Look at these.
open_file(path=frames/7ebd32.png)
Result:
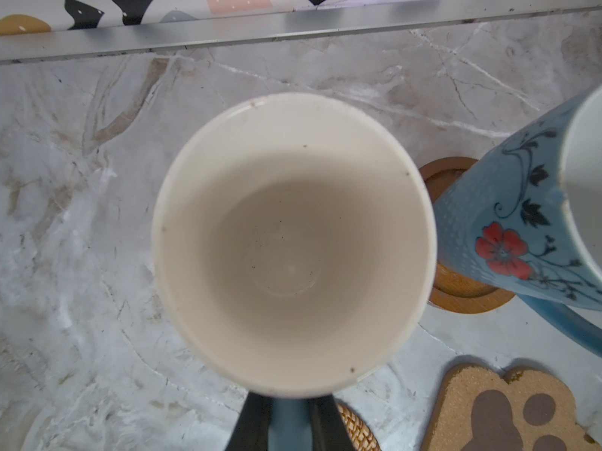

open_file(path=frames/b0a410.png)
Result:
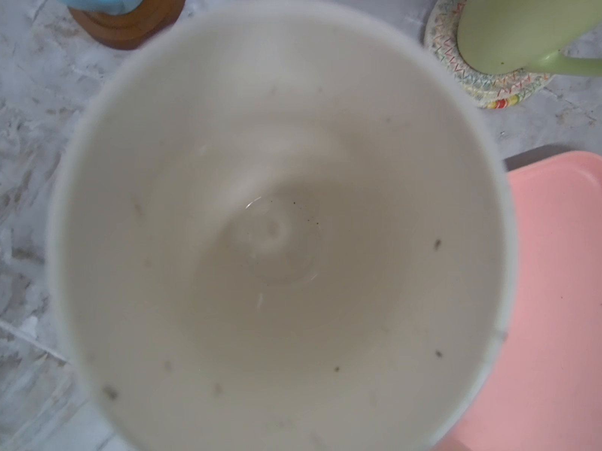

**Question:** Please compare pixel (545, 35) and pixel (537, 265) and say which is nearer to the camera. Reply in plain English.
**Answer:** Pixel (545, 35), it seems.

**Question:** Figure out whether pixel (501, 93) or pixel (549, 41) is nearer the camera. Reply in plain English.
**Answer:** I'd say pixel (549, 41).

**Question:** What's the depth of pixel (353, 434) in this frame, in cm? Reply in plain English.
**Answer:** The camera is 5 centimeters from pixel (353, 434).

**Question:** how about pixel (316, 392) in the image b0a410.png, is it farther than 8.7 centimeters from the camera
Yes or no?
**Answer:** no

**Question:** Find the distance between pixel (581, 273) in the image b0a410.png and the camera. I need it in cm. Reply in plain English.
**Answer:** About 20 centimeters.

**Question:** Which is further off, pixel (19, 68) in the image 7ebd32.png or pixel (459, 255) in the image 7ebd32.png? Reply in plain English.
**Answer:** Pixel (19, 68) in the image 7ebd32.png is further away.

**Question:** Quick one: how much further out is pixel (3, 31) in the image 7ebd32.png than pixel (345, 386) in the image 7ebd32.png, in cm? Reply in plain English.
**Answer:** 13 centimeters.

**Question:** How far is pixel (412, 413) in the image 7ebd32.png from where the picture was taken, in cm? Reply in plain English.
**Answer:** The depth is 18 centimeters.

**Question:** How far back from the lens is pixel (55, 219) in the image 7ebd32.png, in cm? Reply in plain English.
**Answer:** Looks like 17 centimeters.

